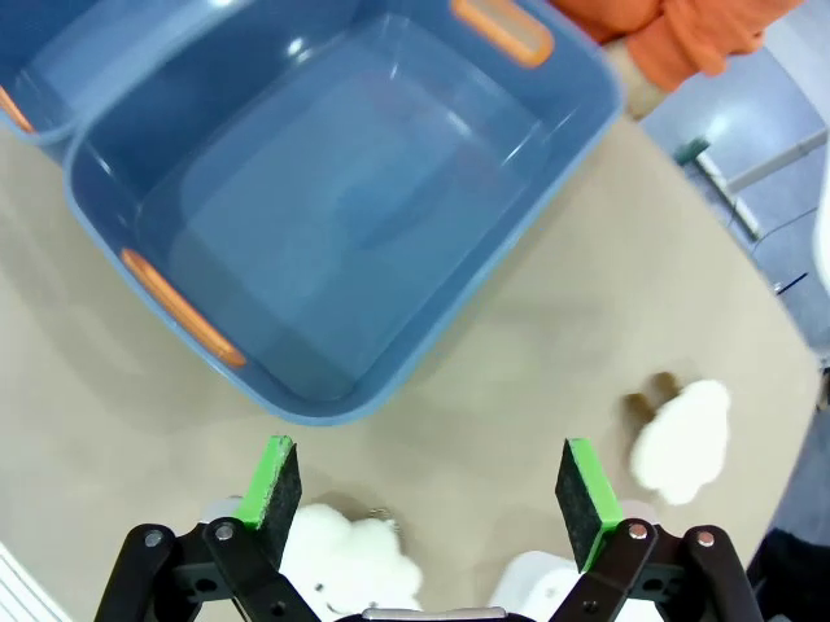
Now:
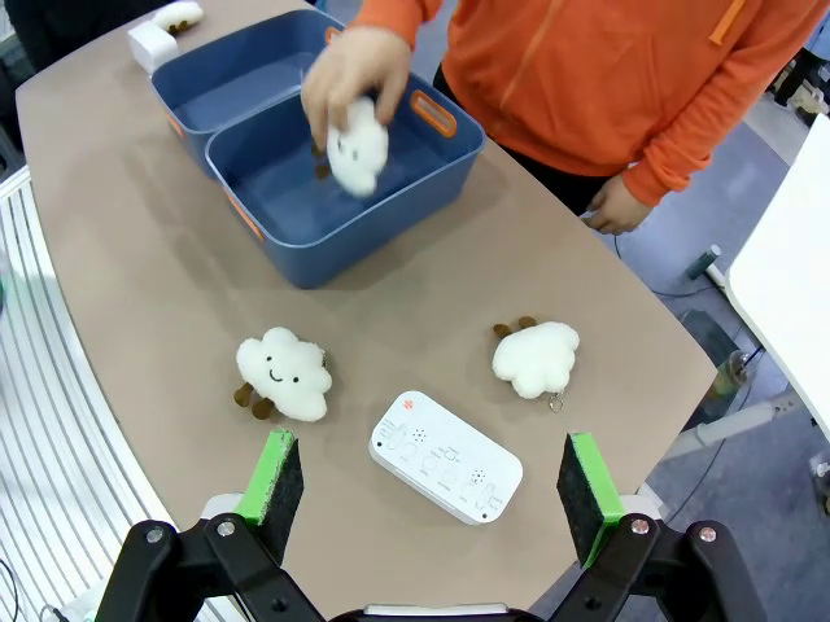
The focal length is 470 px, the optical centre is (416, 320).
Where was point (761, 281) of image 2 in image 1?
out of view
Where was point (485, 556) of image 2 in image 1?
out of view
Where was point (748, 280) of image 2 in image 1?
out of view
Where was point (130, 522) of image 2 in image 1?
out of view
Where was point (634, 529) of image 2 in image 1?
on the gripper
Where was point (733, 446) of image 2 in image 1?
hidden
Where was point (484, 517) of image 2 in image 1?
out of view
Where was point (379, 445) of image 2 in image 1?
out of view
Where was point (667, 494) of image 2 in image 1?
hidden
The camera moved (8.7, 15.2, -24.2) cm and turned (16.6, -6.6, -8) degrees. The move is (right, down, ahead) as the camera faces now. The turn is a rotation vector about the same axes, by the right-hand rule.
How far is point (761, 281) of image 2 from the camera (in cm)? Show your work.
Match in image 1: out of view, so can't triangulate
Estimated depth ≈ 62.0 cm
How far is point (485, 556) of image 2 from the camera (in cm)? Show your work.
Match in image 1: out of view, so can't triangulate
Estimated depth ≈ 40.9 cm
